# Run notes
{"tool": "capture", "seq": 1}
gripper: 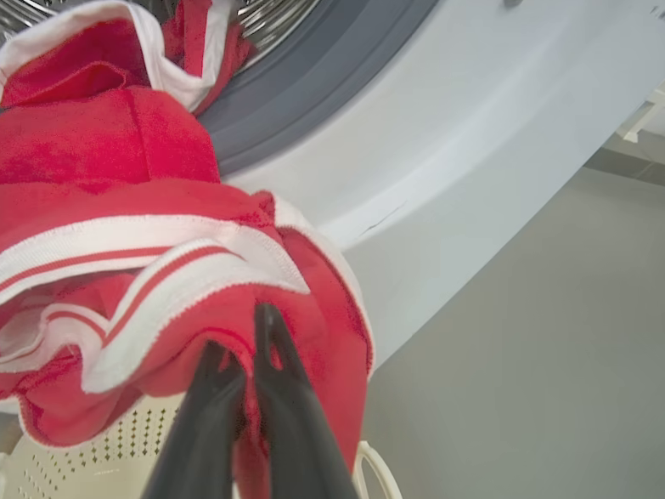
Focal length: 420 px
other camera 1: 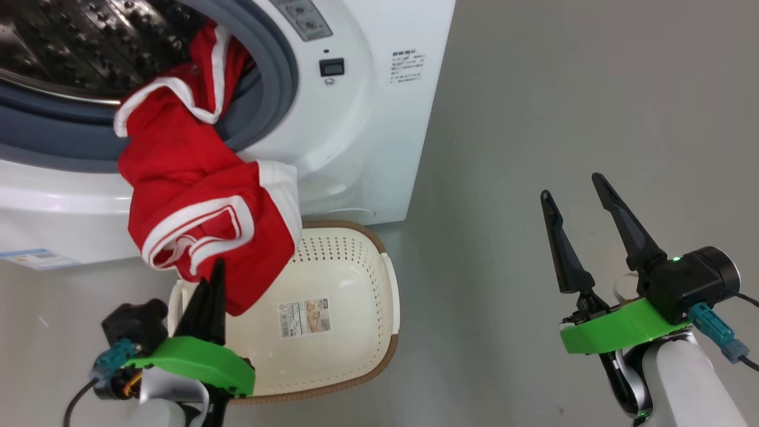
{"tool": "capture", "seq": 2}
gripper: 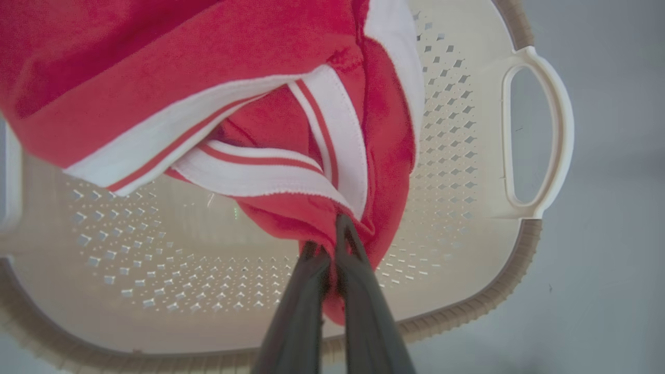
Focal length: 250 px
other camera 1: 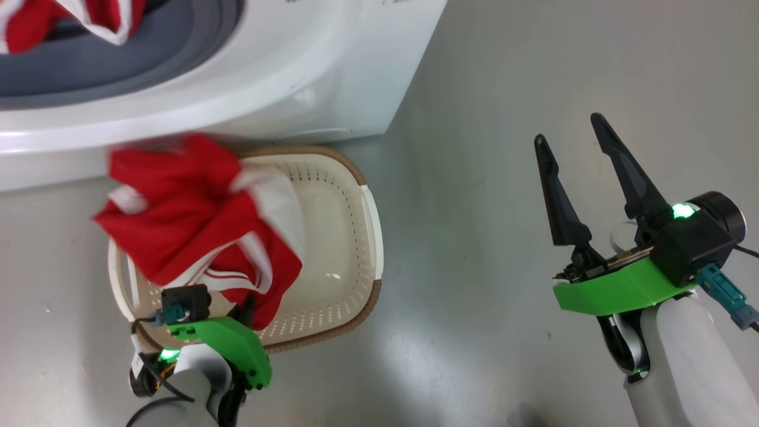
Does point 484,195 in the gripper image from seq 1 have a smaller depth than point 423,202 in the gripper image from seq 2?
no

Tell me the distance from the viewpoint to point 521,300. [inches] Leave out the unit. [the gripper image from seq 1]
35.0

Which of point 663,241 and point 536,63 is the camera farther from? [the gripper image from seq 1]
point 663,241

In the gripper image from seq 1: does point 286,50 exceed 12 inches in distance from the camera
no

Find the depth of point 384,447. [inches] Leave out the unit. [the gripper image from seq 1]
21.2

